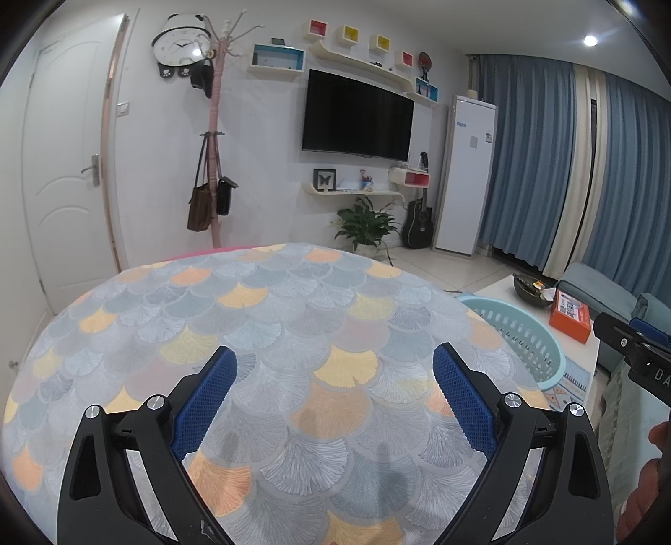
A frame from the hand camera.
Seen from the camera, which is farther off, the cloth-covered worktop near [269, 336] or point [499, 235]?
point [499, 235]
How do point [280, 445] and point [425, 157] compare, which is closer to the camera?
point [280, 445]
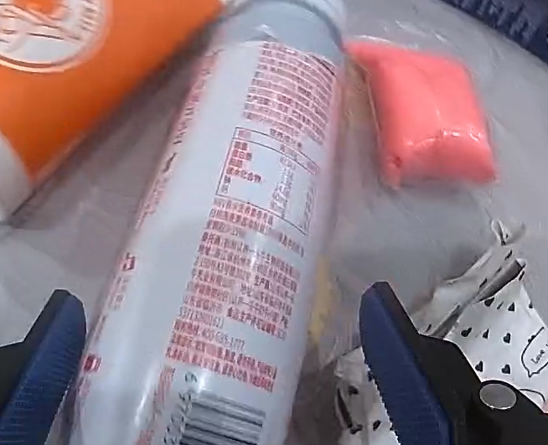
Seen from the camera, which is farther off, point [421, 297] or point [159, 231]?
point [421, 297]
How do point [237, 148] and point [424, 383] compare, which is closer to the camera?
point [424, 383]
